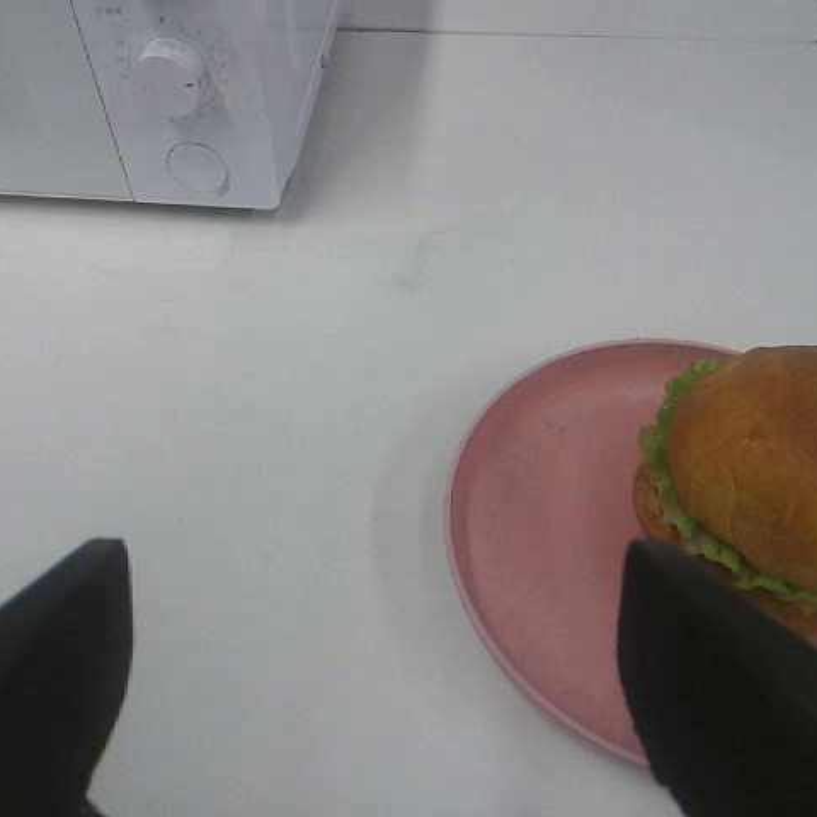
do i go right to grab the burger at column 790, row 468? yes
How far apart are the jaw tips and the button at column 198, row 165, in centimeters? ~42.8 centimeters
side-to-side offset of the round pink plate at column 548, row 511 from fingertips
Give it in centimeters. right: 8.4 centimeters
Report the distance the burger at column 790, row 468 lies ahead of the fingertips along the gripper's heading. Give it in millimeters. ~172 millimeters
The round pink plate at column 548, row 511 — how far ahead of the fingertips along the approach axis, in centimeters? ~24.3 centimeters
